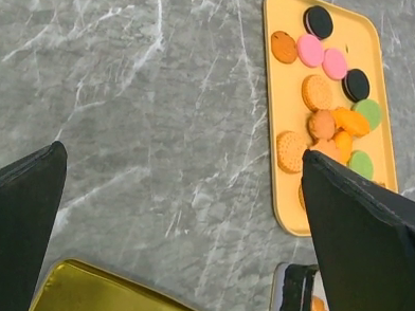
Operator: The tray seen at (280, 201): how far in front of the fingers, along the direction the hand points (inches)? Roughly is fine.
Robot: 5
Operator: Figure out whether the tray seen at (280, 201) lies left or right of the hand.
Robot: right
